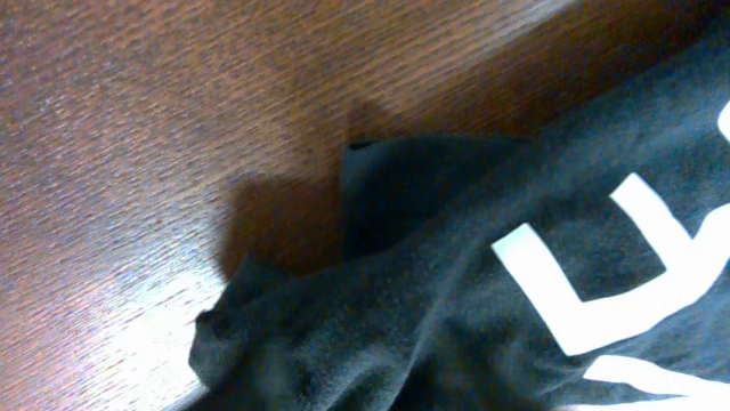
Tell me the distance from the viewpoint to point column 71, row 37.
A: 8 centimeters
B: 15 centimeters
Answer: A: 8 centimeters
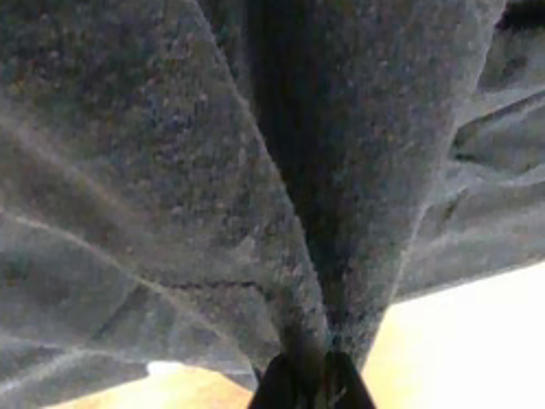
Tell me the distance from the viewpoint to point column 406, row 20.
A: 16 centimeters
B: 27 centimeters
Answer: A: 16 centimeters
